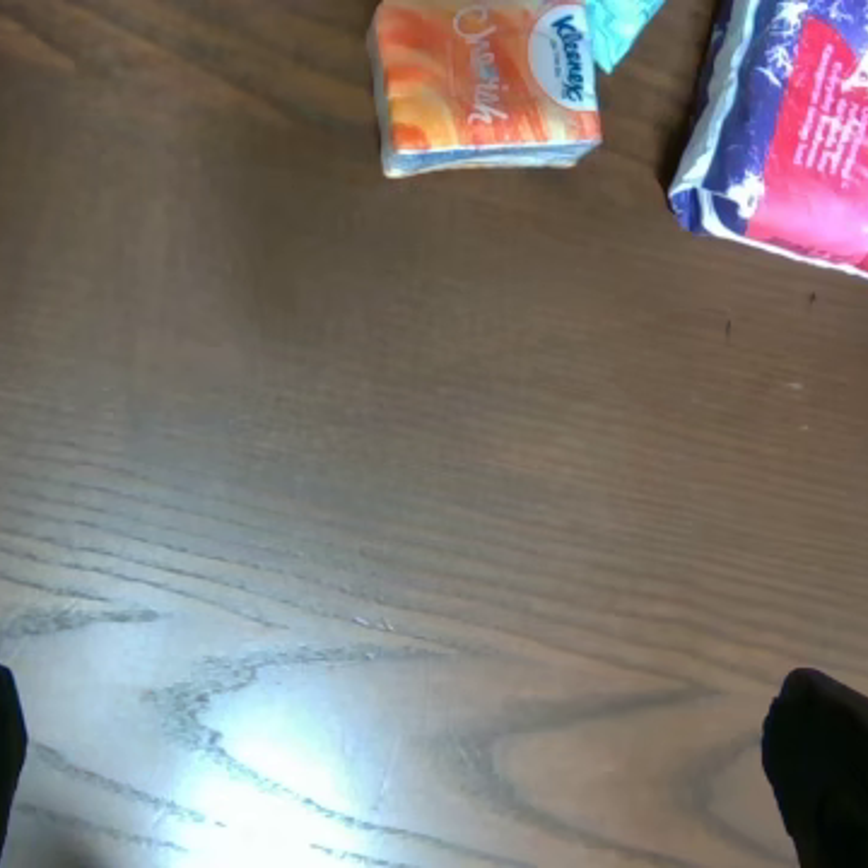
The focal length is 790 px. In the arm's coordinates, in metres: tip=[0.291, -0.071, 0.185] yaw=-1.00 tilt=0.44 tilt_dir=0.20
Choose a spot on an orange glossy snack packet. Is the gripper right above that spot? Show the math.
Orange glossy snack packet: pixel (483, 63)
Spot straight below the gripper: (294, 498)
Offset right in the picture: about 0.058 m
Offset up in the picture: about 0.148 m
Picture right, in the arm's axes = (cos(yaw), sin(yaw)) = (cos(-1.00), sin(-1.00)) = (0.540, -0.841)
Picture up, in the arm's axes = (-sin(yaw), cos(yaw)) = (0.841, 0.540)
Move = offset right * picture right + offset up * picture up = 0.058 * (0.540, -0.841) + 0.148 * (0.841, 0.540) = (0.156, 0.031) m
Target = tip + move = (0.291, -0.071) + (0.156, 0.031) = (0.447, -0.040) m
Distance to move = sqrt(0.156^2 + 0.031^2) = 0.159 m
Lined up (within 0.02 m)? 0.159 >= 0.02, so no
